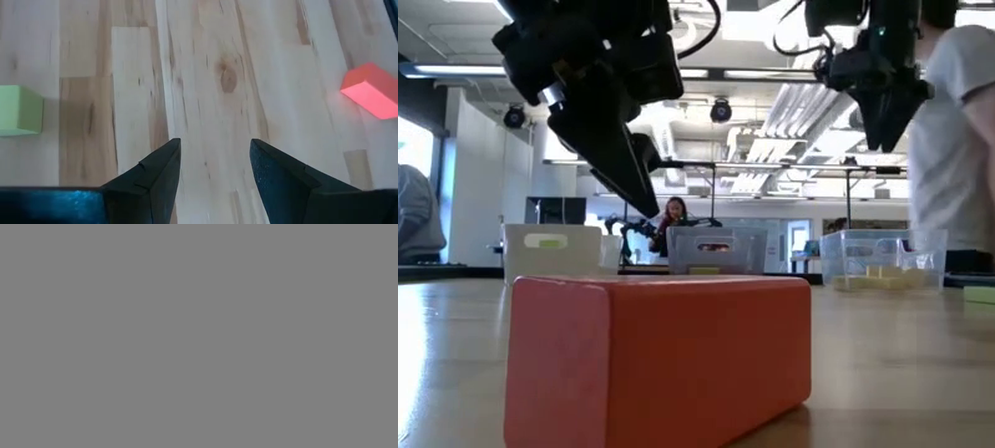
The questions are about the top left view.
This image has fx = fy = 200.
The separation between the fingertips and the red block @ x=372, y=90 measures 19.6 cm.
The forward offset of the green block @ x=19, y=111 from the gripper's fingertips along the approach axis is 3.0 cm.
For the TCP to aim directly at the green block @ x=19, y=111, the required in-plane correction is 13.3 cm to the left and 1.1 cm up.
